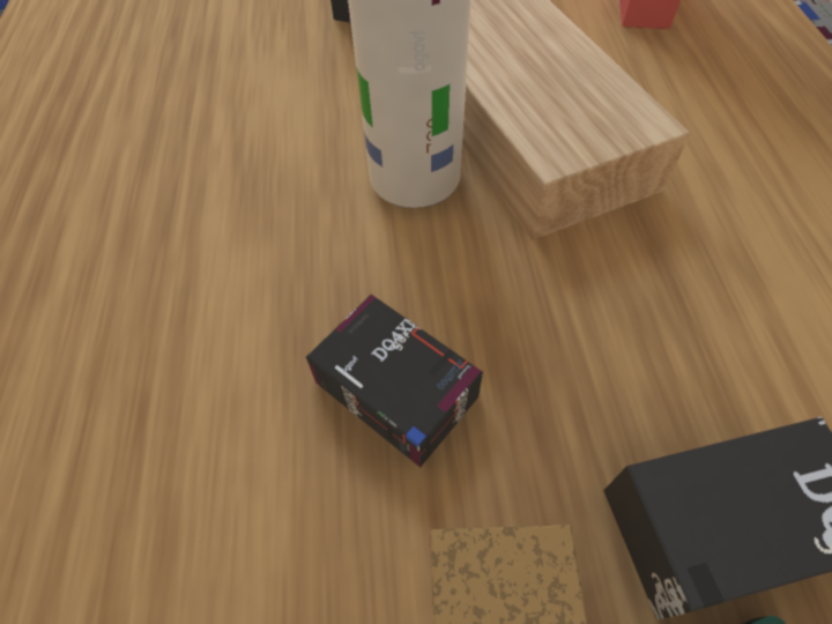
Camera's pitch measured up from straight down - 33°
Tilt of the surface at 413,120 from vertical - 0°
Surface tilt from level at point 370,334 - 0°
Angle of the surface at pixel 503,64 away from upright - 90°
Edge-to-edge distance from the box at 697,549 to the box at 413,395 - 6.5 cm
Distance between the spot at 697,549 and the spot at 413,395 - 11.4 cm
